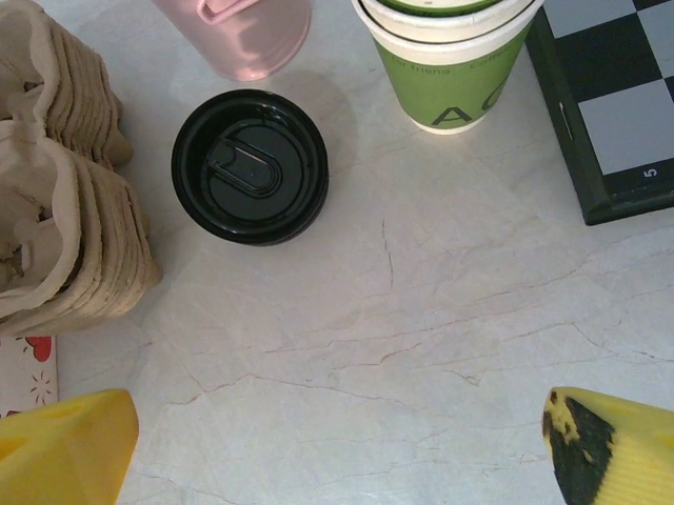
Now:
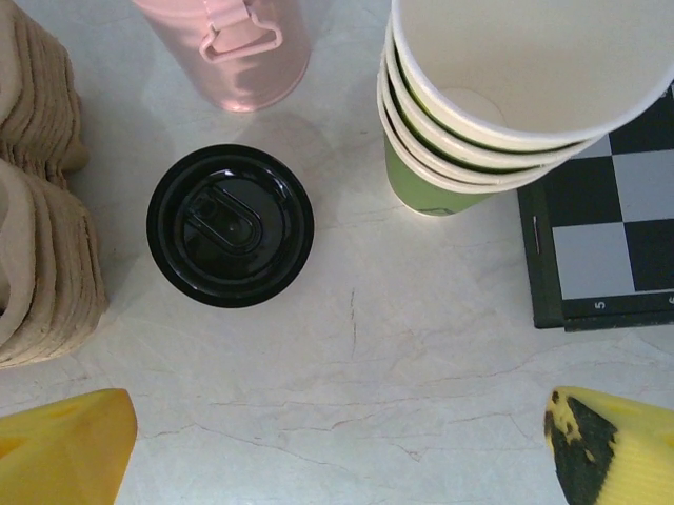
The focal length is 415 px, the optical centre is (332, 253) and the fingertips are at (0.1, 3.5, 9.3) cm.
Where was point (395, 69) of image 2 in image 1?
out of view
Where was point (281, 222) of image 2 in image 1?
[298, 158]
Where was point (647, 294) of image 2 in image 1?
out of view
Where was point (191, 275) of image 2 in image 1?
[218, 218]
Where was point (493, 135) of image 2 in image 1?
out of view
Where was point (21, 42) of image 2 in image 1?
[57, 45]
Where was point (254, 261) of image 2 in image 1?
[278, 201]
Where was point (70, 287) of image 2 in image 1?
[115, 243]
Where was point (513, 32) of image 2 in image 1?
out of view
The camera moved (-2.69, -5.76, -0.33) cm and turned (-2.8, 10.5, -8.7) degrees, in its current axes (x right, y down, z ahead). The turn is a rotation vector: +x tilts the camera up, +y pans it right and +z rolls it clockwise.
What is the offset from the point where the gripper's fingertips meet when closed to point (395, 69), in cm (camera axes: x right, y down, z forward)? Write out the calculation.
Match in image 1: out of view, so can't triangulate
Estimated depth ~ 14.3 cm
Right of the camera = (x - centre x) * depth / focal length = (395 - 332) * 14.3 / 415 = 2.2 cm
Down from the camera = (y - centre y) * depth / focal length = (69 - 253) * 14.3 / 415 = -6.3 cm
Offset = (right, down, depth) - fingertips = (2.2, -6.3, 14.3) - (0.1, 3.5, 9.3) = (2.1, -9.8, 5.0) cm
Between the fingers? no
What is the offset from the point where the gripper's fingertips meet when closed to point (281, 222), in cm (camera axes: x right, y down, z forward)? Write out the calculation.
Match in image 1: (298, 158)
Lens distortion: small
With the camera's turn undone = (298, 158) rotated by (2.8, -10.5, 8.7) degrees = (236, 123)
Disparity in y = 123 - 222 = -99 px
Pixels from centre = 123 - 253 = -130 px
Depth = (focal length * move down - pixels from centre * move ahead) / disparity = (415 * (-5.76) - (-130) * (-0.33)) / (-99) = (-2390.4 - 42.9) / (-99) = -2433.3 / (-99) = 24.6 cm
Right of the camera = (x - centre x) * depth / focal length = (281 - 332) * 24.6 / 415 = -3.0 cm
Down from the camera = (y - centre y) * depth / focal length = (222 - 253) * 24.6 / 415 = -1.8 cm
Offset = (right, down, depth) - fingertips = (-3.0, -1.8, 24.6) - (0.1, 3.5, 9.3) = (-3.1, -5.3, 15.3) cm
Between the fingers? no
